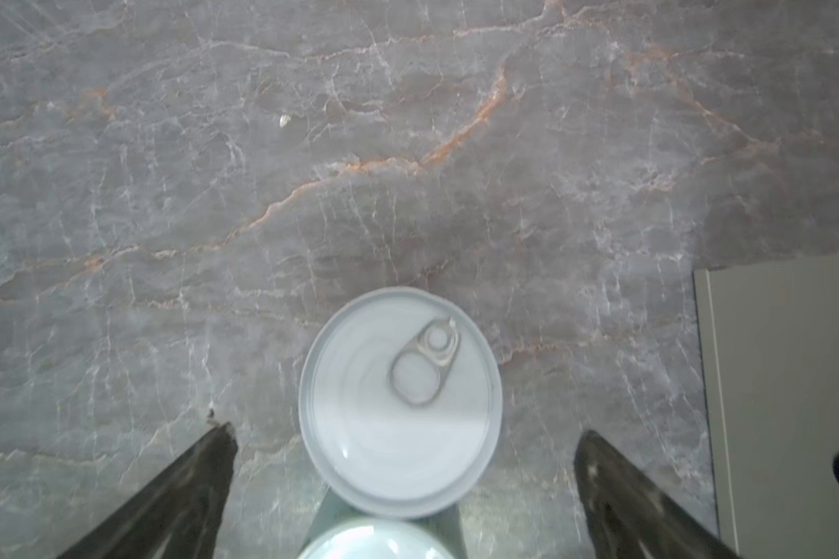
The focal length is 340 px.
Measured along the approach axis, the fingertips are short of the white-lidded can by 1.2 inches.
